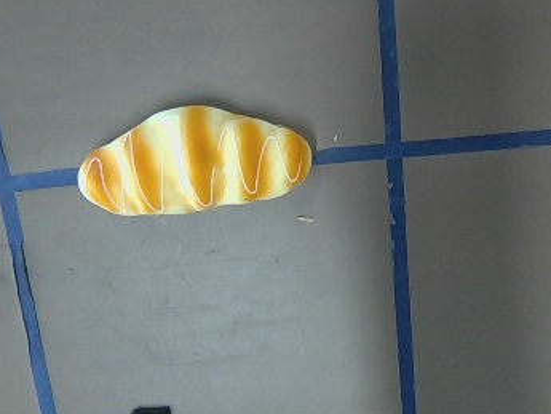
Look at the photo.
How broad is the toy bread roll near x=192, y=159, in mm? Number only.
58
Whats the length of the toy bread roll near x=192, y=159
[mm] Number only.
133
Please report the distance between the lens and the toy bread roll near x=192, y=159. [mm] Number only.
423
